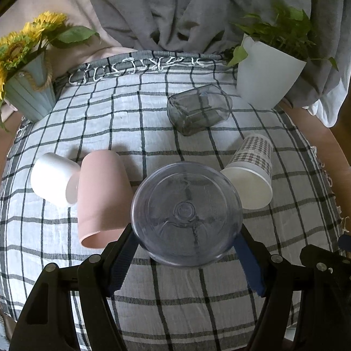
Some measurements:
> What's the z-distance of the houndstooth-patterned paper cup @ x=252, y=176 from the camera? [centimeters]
16.3 cm
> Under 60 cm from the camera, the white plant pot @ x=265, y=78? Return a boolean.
true
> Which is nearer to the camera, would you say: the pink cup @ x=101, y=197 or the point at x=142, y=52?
the pink cup @ x=101, y=197
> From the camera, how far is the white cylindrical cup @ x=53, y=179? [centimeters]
16.5 cm
